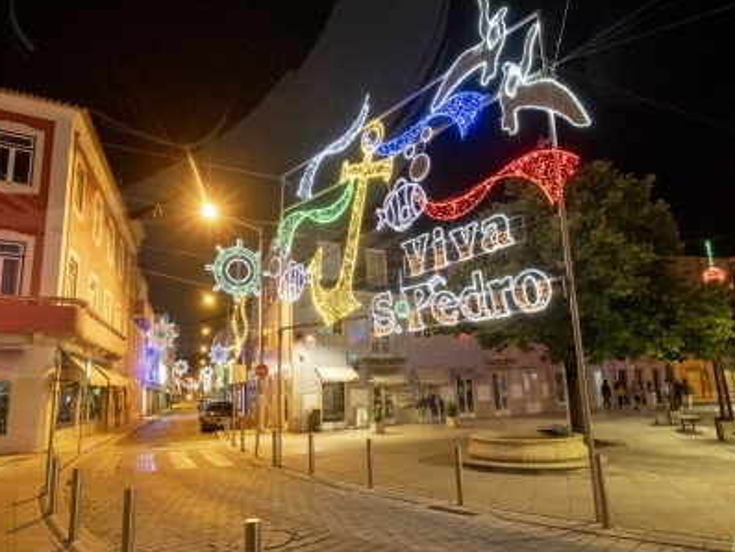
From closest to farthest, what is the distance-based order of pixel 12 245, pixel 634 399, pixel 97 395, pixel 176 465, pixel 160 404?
pixel 176 465
pixel 12 245
pixel 97 395
pixel 634 399
pixel 160 404

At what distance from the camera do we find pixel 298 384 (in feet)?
81.3

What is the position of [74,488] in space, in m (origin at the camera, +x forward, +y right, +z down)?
(6.30, -4.09, 2.97)

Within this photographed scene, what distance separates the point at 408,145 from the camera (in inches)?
509

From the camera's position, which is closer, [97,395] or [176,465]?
[176,465]

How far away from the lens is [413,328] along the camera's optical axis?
15.5 metres

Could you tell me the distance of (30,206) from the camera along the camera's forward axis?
17.0m

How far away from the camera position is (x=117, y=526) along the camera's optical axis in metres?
7.29

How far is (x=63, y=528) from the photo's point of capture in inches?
273

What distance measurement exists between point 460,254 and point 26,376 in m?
15.1

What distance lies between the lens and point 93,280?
72.1 ft

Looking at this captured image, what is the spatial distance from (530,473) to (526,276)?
4677mm

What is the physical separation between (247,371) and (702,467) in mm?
26182

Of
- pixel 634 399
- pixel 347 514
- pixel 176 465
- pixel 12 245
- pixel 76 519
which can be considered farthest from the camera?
pixel 634 399

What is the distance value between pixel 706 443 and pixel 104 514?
17.1 meters

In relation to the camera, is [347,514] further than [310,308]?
No

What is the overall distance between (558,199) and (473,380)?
23.5 m

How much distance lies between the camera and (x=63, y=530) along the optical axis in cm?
682

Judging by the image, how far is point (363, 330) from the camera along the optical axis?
1054 inches

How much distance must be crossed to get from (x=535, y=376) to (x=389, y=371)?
12.3 m

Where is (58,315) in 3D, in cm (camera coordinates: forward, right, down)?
(1568, -1061, 138)

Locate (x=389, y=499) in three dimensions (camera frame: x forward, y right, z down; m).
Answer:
(9.16, 0.44, 4.44)

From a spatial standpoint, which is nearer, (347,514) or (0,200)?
(347,514)
